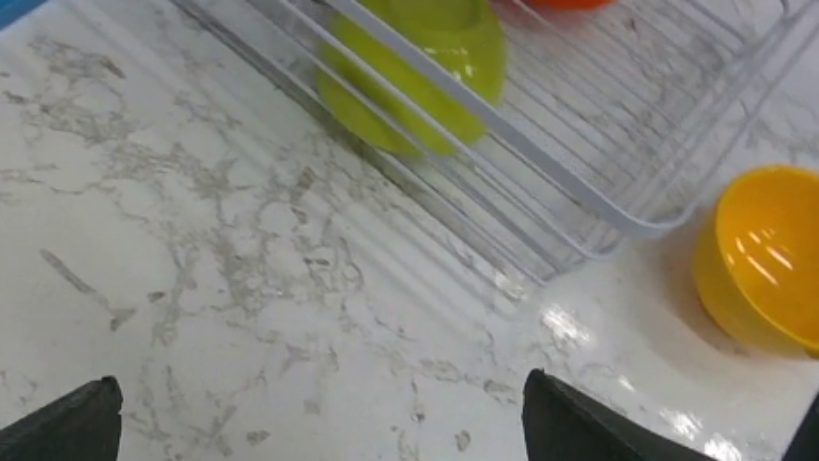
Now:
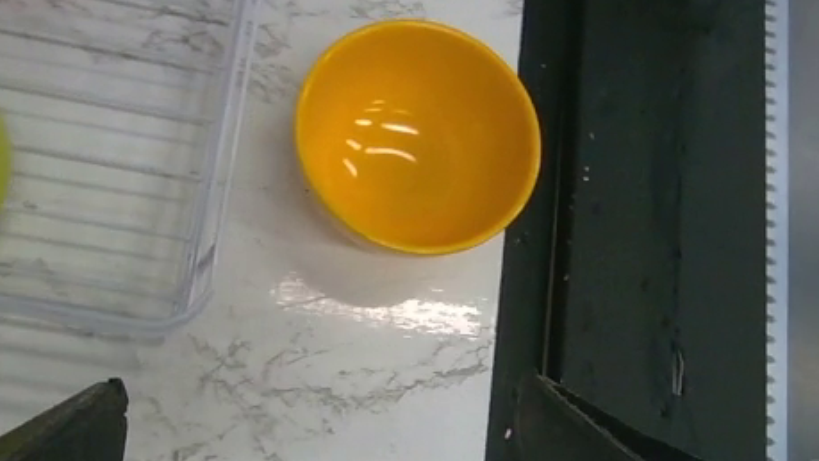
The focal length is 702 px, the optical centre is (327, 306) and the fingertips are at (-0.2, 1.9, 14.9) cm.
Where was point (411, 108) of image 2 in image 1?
[792, 248]
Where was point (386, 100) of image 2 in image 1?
[776, 233]
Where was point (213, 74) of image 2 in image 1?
[636, 160]
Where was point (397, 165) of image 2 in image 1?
[763, 281]
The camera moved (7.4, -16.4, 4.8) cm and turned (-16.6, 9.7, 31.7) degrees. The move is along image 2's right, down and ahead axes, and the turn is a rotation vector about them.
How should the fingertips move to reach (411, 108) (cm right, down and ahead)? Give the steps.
Match in image 1: (792, 248)
Lens distortion: small
Without the rotation = (792, 248) rotated by (16.6, -9.7, -31.7) degrees = (529, -162)
Disparity in y = -162 - 108 = -270 px
Pixels from centre = -162 - 306 = -468 px
Depth = (focal length · move down - pixels from centre · move ahead) / disparity = (702 · (-16.4) - (-468) · 4.8) / (-270) = (-11512.8 - (-2246.4)) / (-270) = -9266.4 / (-270) = 34.3 cm
Right of the camera = (x - centre x) · depth / focal length = (411 - 327) · 34.3 / 702 = 4.1 cm
Down from the camera = (y - centre y) · depth / focal length = (108 - 306) · 34.3 / 702 = -9.7 cm
Offset = (right, down, depth) - fingertips = (4.1, -9.7, 34.3) - (-0.2, 1.9, 14.9) = (4.3, -11.6, 19.4) cm
Would the fingertips close on that exact spot? no
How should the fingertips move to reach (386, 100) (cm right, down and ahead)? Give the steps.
Match in image 1: (776, 233)
Lens distortion: small
Without the rotation = (776, 233) rotated by (16.6, -9.7, -31.7) degrees = (509, -170)
Disparity in y = -170 - 100 = -270 px
Pixels from centre = -170 - 306 = -476 px
Depth = (focal length · move down - pixels from centre · move ahead) / disparity = (702 · (-16.4) - (-476) · 4.8) / (-270) = (-11512.8 - (-2284.8)) / (-270) = -9228 / (-270) = 34.2 cm
Right of the camera = (x - centre x) · depth / focal length = (386 - 327) · 34.2 / 702 = 2.9 cm
Down from the camera = (y - centre y) · depth / focal length = (100 - 306) · 34.2 / 702 = -10.0 cm
Offset = (right, down, depth) - fingertips = (2.9, -10.0, 34.2) - (-0.2, 1.9, 14.9) = (3.1, -11.9, 19.3) cm
Would the fingertips close on that exact spot? no
